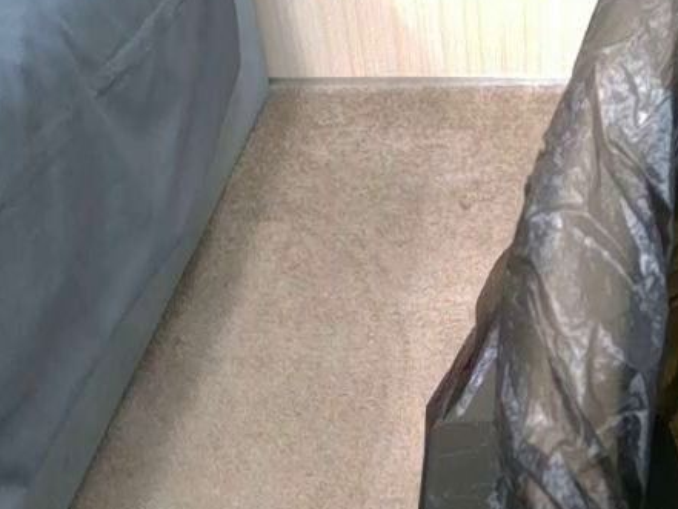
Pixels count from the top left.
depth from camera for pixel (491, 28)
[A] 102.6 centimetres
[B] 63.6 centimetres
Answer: A
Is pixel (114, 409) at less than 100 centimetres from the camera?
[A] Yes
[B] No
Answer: A
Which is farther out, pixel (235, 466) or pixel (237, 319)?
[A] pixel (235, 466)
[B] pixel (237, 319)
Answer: B
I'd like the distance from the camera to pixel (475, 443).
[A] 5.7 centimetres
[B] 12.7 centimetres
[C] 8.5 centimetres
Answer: B
